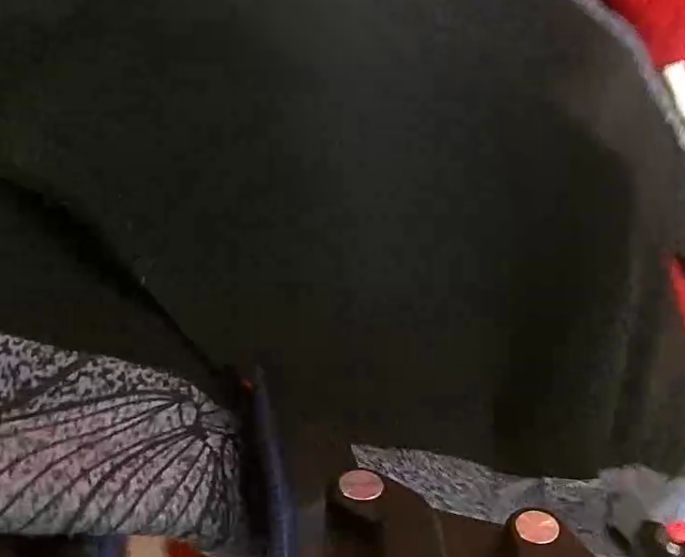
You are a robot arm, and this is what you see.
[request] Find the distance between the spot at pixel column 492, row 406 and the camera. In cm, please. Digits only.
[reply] 21.9
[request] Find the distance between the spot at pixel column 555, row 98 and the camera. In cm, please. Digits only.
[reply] 28.8
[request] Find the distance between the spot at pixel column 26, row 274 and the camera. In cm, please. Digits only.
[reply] 11.3
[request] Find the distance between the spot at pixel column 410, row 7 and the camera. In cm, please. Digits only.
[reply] 21.9
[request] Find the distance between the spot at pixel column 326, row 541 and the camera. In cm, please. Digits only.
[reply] 8.0
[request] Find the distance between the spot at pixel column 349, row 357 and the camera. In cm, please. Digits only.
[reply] 17.5
